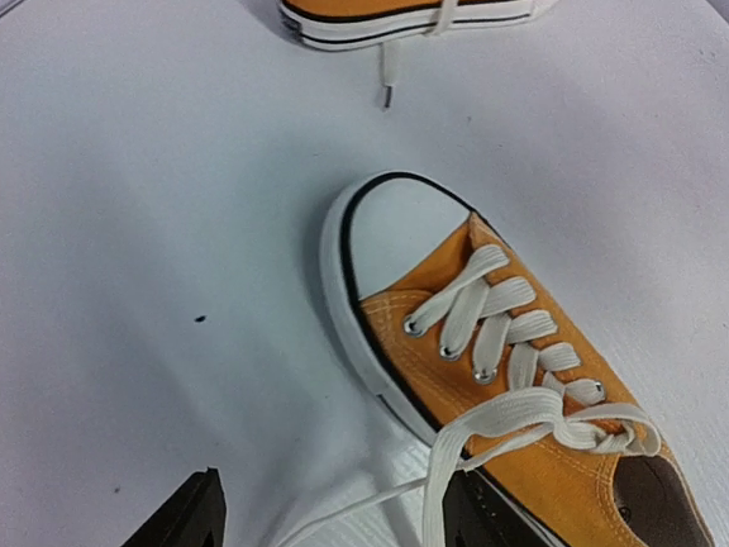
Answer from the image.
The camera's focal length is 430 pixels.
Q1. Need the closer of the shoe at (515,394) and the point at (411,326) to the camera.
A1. The shoe at (515,394) is closer to the camera.

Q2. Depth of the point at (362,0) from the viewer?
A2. Depth: 0.213 m.

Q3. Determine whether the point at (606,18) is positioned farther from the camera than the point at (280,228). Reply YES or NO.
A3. YES

